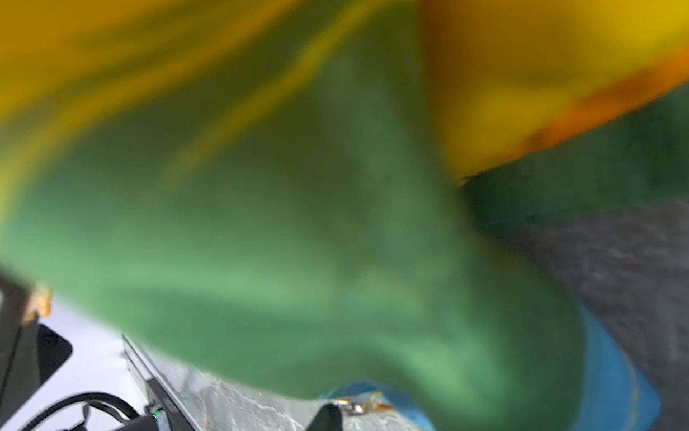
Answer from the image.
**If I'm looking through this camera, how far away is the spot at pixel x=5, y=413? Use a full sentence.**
The distance from the camera to the spot at pixel x=5, y=413 is 17 cm.

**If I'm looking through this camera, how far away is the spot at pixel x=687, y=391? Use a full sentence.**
The distance from the camera to the spot at pixel x=687, y=391 is 6 cm.

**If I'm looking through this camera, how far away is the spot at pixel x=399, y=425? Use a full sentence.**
The distance from the camera to the spot at pixel x=399, y=425 is 13 cm.

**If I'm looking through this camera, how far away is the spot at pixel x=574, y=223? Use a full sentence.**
The distance from the camera to the spot at pixel x=574, y=223 is 7 cm.

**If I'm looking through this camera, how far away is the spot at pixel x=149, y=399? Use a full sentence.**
The distance from the camera to the spot at pixel x=149, y=399 is 54 cm.

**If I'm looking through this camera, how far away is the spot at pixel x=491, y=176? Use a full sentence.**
The distance from the camera to the spot at pixel x=491, y=176 is 9 cm.

